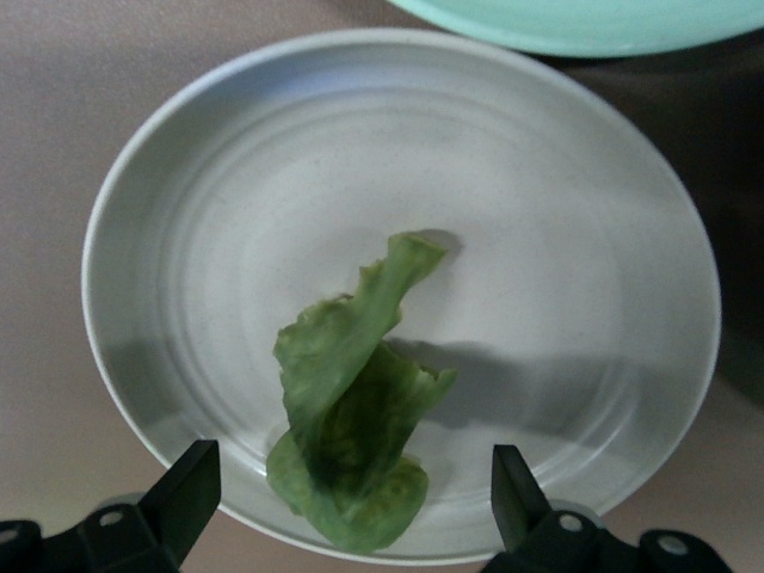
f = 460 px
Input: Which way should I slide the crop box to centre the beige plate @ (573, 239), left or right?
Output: Right
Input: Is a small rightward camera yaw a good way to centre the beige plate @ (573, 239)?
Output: Yes
